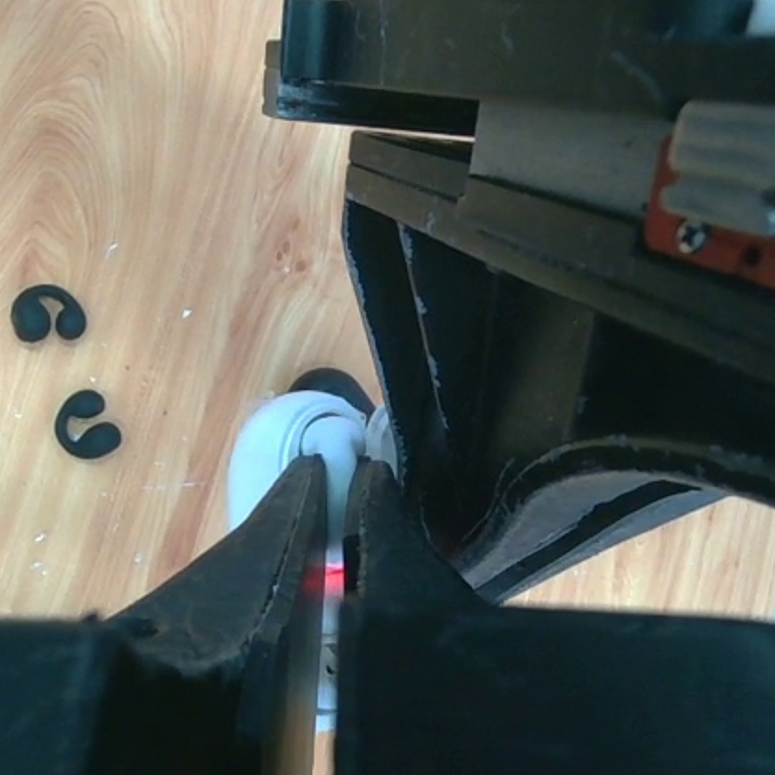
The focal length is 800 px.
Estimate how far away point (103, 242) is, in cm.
32.1
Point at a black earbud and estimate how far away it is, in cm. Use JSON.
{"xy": [30, 316], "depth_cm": 29.8}
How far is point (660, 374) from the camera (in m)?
0.08
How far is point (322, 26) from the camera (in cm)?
10.3
